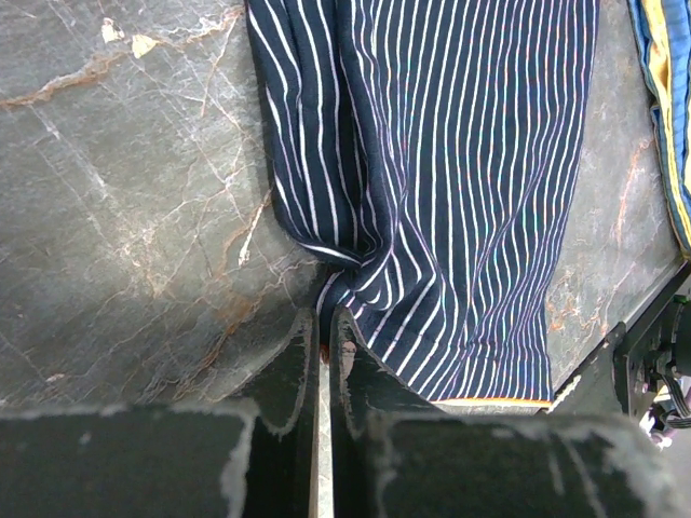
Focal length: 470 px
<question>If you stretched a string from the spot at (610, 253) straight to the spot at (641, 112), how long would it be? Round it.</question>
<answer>11 cm</answer>
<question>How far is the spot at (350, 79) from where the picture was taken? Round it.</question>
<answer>15 cm</answer>
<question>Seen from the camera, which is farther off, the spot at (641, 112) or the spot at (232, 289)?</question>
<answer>the spot at (641, 112)</answer>
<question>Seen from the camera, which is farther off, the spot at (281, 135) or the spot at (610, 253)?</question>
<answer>the spot at (610, 253)</answer>
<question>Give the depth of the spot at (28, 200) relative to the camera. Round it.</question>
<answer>10 cm</answer>
